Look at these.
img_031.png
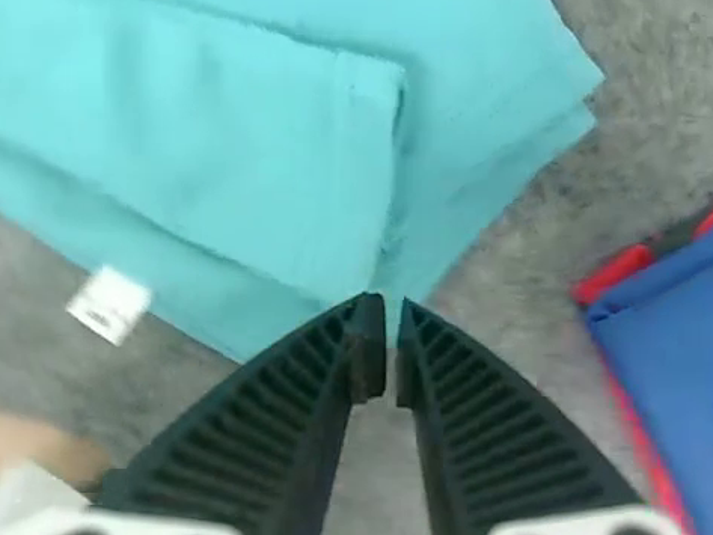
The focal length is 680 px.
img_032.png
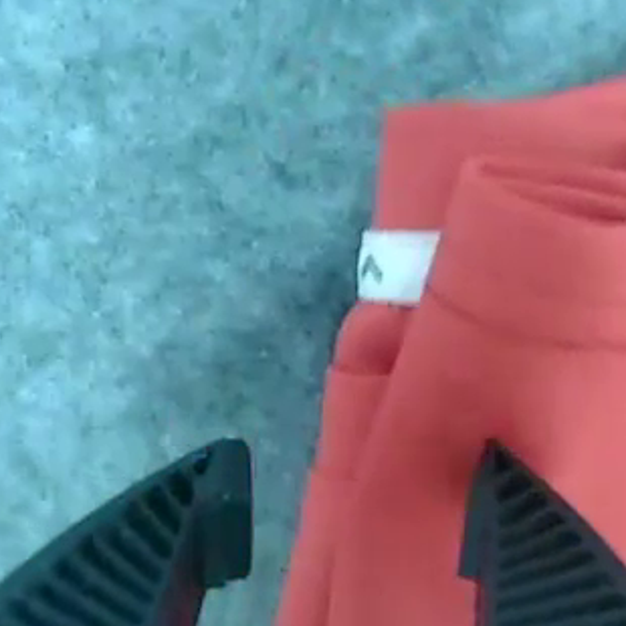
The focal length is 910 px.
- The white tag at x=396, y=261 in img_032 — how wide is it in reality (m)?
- 0.011 metres.
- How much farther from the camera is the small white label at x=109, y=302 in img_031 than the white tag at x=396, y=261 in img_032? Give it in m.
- 0.040 metres.
